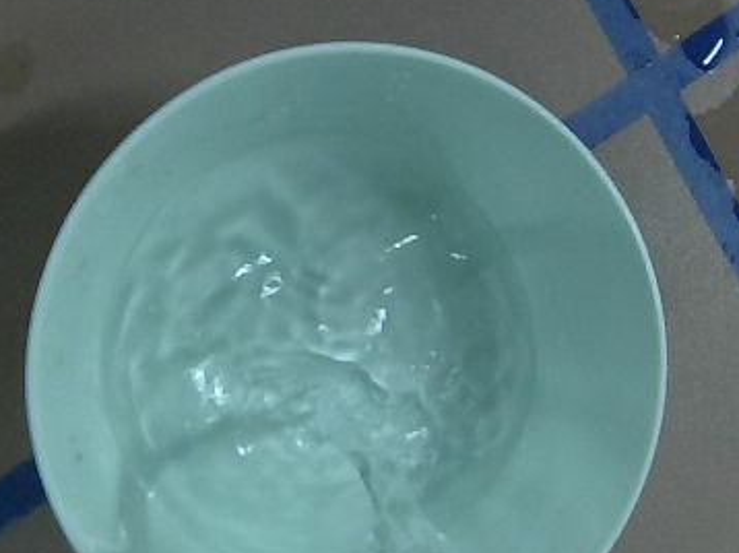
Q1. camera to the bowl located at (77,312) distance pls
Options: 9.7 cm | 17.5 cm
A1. 17.5 cm

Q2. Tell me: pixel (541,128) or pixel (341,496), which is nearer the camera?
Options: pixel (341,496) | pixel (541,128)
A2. pixel (541,128)

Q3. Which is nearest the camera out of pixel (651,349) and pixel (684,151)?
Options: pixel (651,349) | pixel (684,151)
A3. pixel (651,349)

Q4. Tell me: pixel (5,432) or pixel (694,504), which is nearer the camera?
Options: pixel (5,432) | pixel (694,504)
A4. pixel (5,432)

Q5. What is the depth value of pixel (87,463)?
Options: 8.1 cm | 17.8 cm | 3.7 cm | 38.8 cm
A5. 17.8 cm

